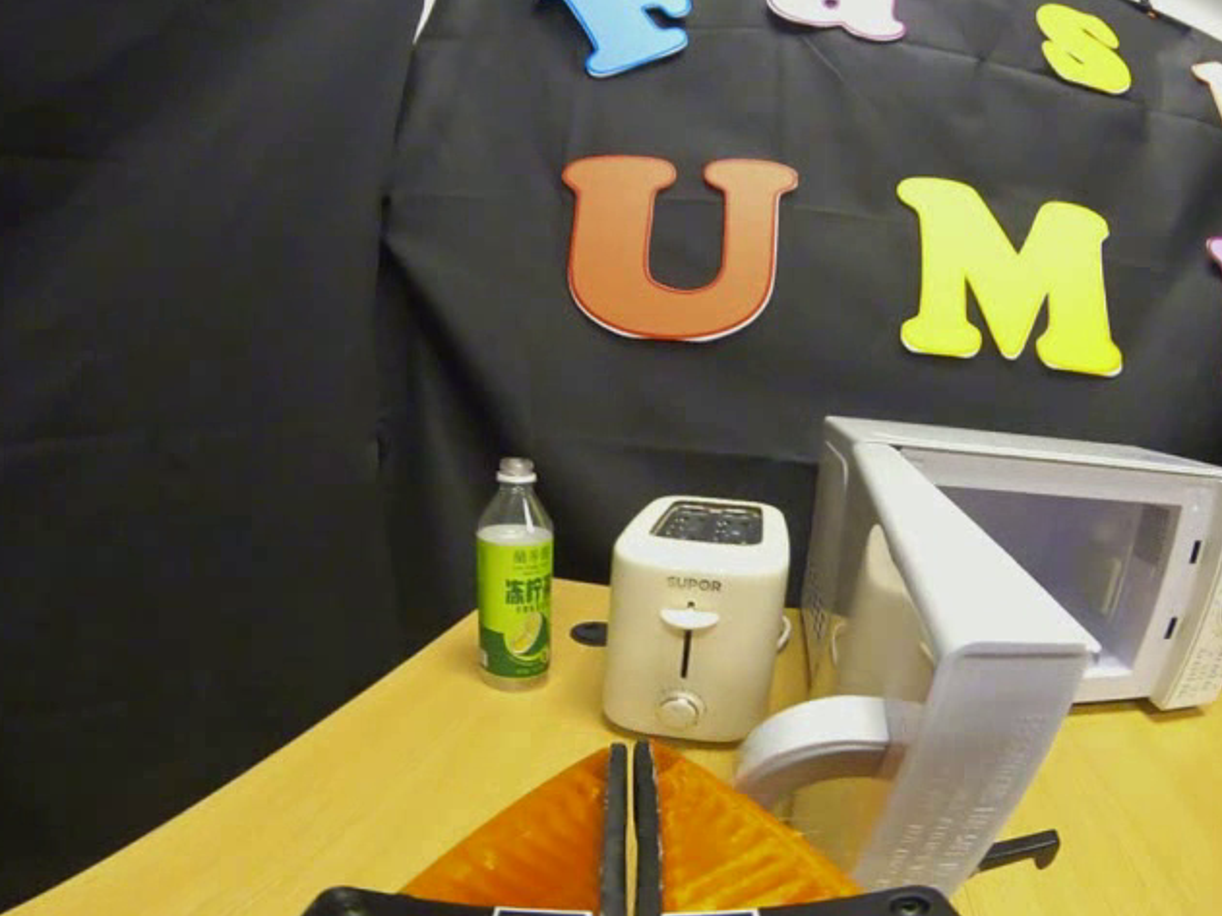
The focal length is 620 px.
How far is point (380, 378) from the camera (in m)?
0.82
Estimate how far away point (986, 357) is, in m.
0.72
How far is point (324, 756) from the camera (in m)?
0.34
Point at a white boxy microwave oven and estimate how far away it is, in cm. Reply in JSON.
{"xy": [1097, 587], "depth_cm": 47.4}
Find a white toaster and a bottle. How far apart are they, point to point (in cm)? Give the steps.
White toaster: at (702, 552), depth ≈ 40.3 cm
Bottle: at (512, 533), depth ≈ 44.9 cm
Gap across the image ≈ 13.6 cm
Depth gap = 44.9 − 40.3 = 4.6 cm
Distance = √(gap across the image² + depth gap²) = √(13.6² + 4.6²) = 14.4 cm
